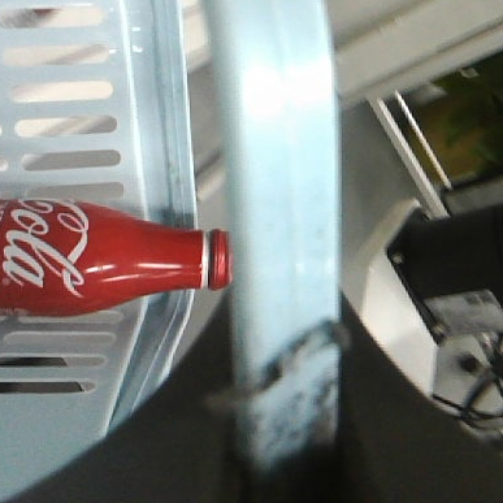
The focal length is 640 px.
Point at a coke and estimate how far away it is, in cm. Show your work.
Position in the image: (37, 255)
Edge pixels: (55, 202), (55, 316)
Size in the image = 316 - 202 = 114 px
Actual size ≈ 4.7 cm
Distance from the camera = focal length * actual size / size in the image = 640 * 4.7 / 114 = 26.4 cm
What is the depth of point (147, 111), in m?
0.310
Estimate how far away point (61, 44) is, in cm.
29.7
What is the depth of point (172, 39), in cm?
30.5
